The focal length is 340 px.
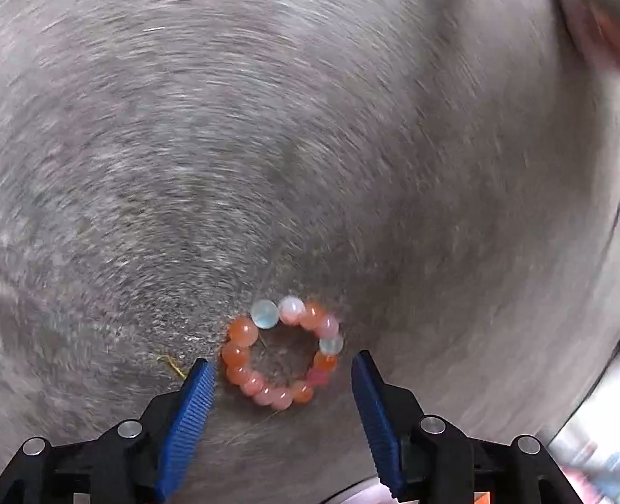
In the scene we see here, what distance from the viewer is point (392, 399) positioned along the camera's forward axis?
84 millimetres

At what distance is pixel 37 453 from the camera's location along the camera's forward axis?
1.91 inches

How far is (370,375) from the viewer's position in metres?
0.095

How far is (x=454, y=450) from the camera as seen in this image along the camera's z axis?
0.059m

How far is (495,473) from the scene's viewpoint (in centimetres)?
5.5

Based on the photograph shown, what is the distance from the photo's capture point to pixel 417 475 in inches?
2.22

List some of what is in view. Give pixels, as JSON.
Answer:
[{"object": "grey concrete floor", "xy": [113, 167]}]

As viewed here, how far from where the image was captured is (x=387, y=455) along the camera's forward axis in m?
0.067
